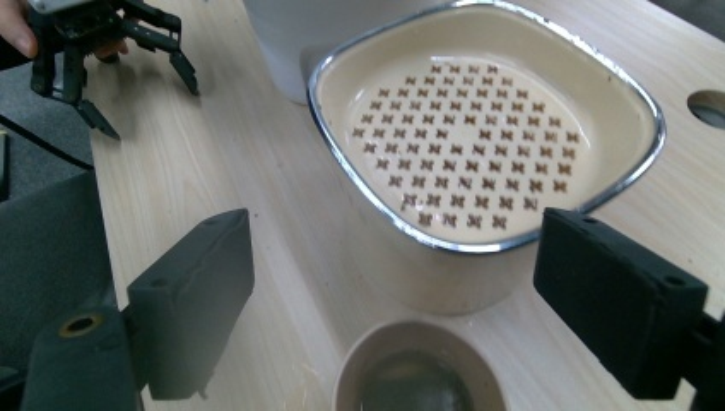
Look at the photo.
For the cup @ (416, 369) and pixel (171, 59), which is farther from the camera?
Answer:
Pixel (171, 59).
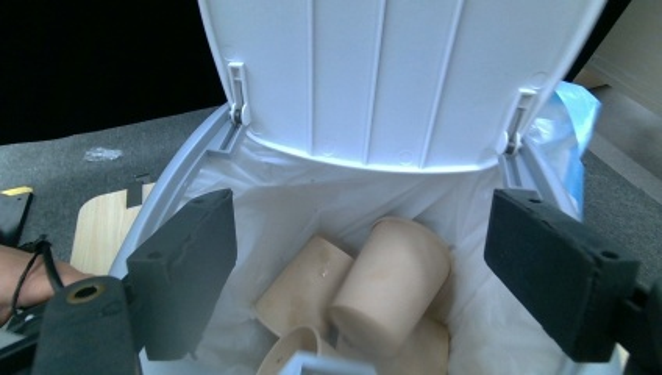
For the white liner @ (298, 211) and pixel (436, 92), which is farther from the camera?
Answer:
The white liner @ (298, 211).
